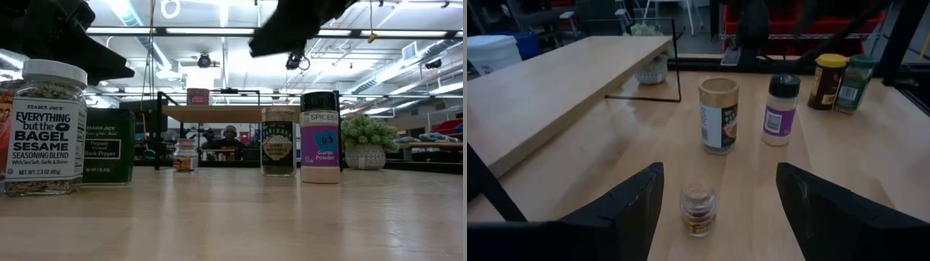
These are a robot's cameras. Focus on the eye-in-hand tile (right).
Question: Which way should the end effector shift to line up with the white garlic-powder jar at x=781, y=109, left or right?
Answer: Aligning the TCP with the white garlic-powder jar at x=781, y=109 requires a shift to the right.

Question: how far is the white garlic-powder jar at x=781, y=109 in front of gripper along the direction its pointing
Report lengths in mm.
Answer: The white garlic-powder jar at x=781, y=109 lies ahead of the gripper tips, along the gripper axis, by 251 mm.

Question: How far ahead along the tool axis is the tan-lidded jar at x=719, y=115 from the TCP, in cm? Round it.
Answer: The along-axis distance from the fingertips to the tan-lidded jar at x=719, y=115 works out to 23 cm.

